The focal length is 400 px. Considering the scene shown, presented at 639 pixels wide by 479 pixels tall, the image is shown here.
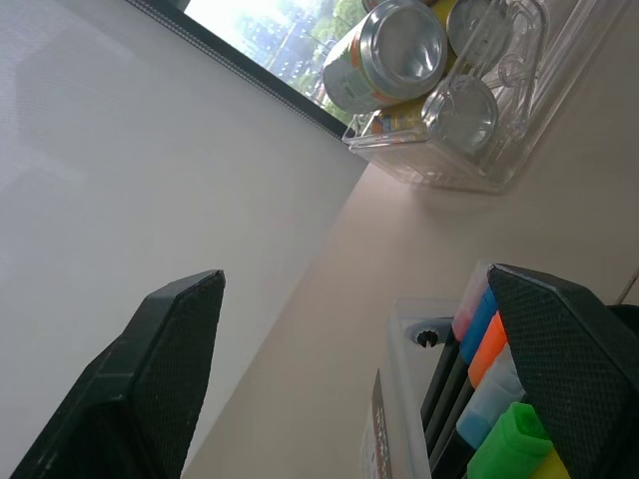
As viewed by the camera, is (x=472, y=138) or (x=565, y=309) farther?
(x=472, y=138)

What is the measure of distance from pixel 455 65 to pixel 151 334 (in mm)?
218

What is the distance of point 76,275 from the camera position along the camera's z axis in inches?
20.13

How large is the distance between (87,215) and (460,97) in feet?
1.540

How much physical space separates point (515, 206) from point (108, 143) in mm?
483

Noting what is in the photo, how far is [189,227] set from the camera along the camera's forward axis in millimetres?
550

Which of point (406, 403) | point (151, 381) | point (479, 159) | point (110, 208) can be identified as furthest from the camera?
point (110, 208)

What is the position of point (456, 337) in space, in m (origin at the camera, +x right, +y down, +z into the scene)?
(0.051, 0.036, 0.146)

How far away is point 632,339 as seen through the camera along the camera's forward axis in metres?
0.062

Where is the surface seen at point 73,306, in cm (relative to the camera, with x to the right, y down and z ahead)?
(-32.4, 8.6, 51.6)

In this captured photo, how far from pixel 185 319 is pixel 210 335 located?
0.055ft

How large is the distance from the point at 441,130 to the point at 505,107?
0.130 ft

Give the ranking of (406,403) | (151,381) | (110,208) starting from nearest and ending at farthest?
(151,381) < (406,403) < (110,208)

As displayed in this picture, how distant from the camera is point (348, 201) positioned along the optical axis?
1.740 ft

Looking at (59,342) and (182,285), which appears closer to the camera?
(182,285)

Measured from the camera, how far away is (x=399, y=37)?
239mm

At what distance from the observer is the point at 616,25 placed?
8.92 inches

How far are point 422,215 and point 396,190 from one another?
80mm

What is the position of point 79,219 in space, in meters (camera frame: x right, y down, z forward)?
(-0.307, -0.030, 0.502)

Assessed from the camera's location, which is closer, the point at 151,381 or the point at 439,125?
the point at 151,381

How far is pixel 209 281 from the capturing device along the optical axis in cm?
9.1

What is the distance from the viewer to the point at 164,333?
0.217 feet

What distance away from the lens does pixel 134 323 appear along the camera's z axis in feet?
0.225
